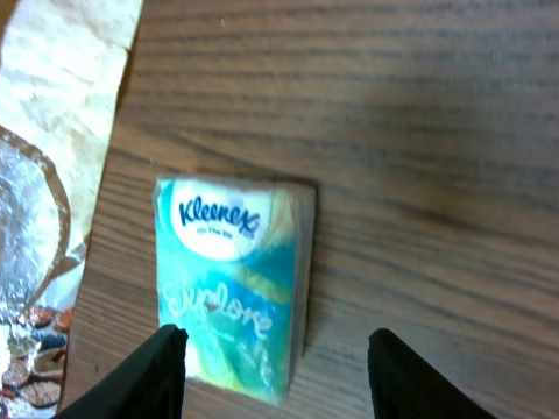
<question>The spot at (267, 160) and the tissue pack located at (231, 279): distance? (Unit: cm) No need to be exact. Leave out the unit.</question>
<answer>5</answer>
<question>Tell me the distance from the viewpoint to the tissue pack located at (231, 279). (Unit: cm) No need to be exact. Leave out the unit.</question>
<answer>12</answer>
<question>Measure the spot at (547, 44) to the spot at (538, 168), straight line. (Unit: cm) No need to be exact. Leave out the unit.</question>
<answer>4</answer>
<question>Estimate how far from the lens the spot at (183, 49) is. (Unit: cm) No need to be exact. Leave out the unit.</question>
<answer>15</answer>
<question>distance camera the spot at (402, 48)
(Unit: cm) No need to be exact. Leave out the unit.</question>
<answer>12</answer>
